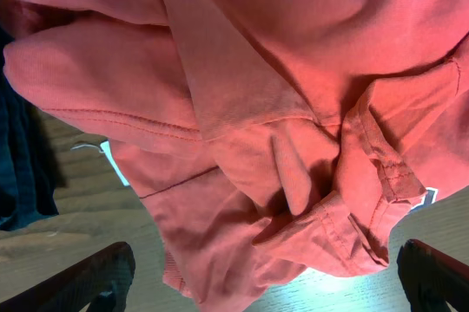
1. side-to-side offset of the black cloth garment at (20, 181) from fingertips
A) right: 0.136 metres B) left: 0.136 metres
B)
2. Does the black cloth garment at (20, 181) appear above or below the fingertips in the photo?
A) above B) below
A)
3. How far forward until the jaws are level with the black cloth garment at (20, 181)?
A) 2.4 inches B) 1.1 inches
A)
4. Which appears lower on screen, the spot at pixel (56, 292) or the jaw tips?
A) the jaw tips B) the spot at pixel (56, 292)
B)
